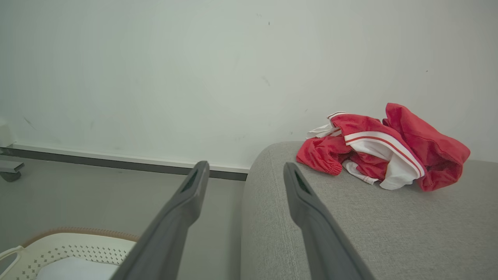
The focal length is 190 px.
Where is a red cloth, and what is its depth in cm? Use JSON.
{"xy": [324, 152], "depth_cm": 33.6}
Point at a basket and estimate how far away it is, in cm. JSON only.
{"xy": [95, 245], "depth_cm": 41.7}
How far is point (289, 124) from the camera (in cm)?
71.3
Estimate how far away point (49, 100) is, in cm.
66.4
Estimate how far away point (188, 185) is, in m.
0.09
